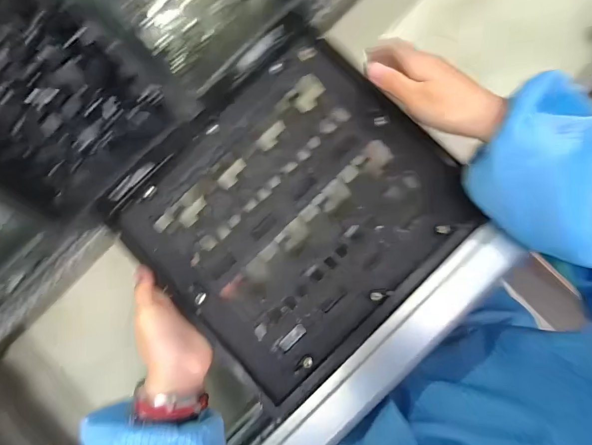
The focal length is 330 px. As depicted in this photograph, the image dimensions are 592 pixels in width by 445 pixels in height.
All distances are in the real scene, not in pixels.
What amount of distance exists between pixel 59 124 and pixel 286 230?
0.779 feet

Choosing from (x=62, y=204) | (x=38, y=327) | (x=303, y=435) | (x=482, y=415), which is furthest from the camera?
(x=38, y=327)

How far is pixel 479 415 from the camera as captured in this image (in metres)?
0.26

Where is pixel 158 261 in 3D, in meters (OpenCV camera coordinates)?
(-0.139, 0.039, 0.340)

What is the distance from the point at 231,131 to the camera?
13.58 inches

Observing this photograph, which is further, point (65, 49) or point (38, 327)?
point (38, 327)

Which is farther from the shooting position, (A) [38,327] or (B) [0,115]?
(A) [38,327]

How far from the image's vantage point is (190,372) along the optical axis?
0.29 m

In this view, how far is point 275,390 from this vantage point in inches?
12.78

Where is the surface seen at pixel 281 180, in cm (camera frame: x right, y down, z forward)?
(-1.5, -4.3, 34.4)

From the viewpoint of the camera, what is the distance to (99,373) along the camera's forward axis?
1.599ft

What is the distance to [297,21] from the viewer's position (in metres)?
0.35

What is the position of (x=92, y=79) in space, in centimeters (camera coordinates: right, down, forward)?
(-19.3, -13.6, 31.7)

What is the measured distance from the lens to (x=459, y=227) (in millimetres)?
310

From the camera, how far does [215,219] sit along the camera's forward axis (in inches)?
13.66

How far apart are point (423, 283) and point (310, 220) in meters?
0.12

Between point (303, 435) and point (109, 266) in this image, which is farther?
point (109, 266)

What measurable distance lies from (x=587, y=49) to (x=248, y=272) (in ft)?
1.69

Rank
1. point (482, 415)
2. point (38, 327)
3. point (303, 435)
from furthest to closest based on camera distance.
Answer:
1. point (38, 327)
2. point (303, 435)
3. point (482, 415)

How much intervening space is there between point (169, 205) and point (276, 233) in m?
0.12

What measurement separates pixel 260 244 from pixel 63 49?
25.6 centimetres

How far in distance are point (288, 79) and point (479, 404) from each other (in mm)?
344

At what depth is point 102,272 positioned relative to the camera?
484mm
